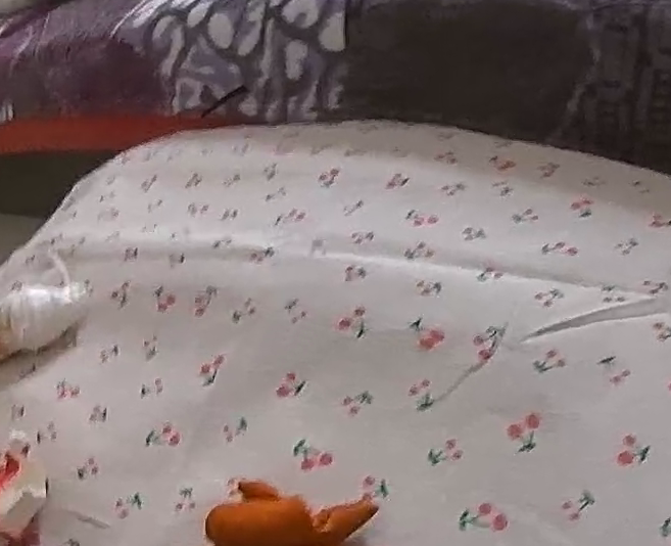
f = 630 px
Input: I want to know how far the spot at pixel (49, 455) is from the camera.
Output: It's 11.5 in away.
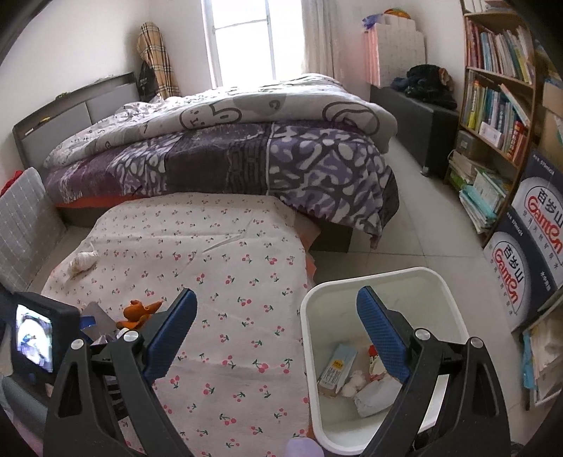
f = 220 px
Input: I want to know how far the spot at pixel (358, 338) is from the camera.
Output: It's 15.7 in away.
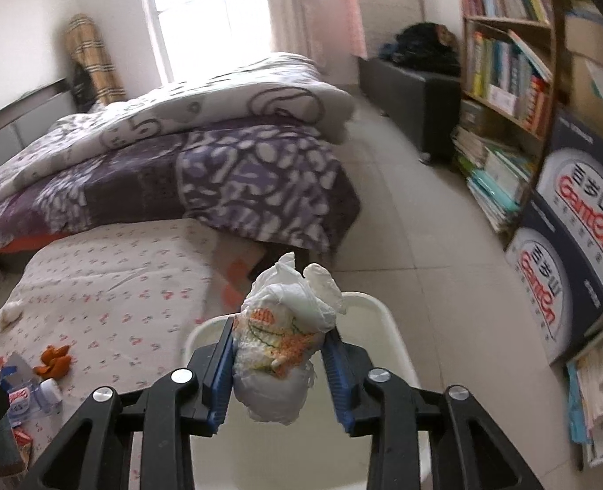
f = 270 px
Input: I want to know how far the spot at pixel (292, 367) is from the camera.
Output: It's 3.6 in away.
